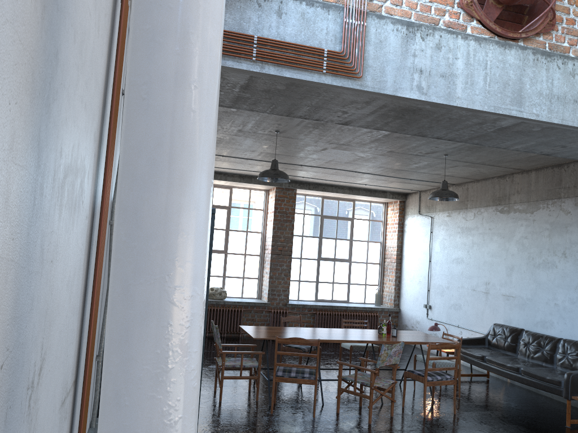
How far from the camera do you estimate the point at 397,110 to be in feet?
15.0

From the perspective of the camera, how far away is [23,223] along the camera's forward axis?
783 mm

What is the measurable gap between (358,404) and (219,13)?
23.0ft

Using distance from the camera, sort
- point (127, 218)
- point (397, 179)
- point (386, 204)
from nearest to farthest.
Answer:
point (127, 218), point (397, 179), point (386, 204)

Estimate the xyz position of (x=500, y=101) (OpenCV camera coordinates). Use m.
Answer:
(1.90, -1.03, 4.48)

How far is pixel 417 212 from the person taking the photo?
42.0 ft

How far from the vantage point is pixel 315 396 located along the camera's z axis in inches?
251

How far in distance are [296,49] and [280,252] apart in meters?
8.82

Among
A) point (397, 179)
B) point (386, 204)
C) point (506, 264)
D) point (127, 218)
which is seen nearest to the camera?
point (127, 218)

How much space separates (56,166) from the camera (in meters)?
1.01

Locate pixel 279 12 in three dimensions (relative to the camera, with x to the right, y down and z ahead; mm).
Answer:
(-78, -1611, 3941)

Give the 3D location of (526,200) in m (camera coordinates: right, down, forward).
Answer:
(4.35, -0.28, 9.15)

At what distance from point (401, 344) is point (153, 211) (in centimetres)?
630

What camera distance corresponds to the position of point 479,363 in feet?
27.9

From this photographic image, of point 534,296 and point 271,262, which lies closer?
point 534,296

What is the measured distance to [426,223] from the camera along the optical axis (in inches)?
486

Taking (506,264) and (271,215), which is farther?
(271,215)

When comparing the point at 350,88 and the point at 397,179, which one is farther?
the point at 397,179

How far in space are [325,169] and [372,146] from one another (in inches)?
99.6

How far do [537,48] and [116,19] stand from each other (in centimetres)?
419

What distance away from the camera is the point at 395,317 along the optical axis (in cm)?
1325

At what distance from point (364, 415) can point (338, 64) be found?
4.64 m

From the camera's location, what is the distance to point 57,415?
1.36 m
